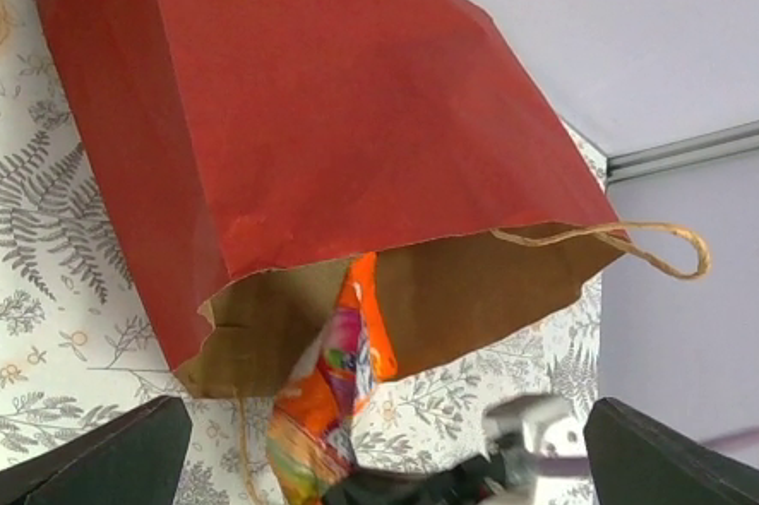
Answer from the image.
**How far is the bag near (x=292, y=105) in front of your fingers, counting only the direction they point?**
18.7 centimetres.

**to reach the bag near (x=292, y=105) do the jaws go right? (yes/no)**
No.

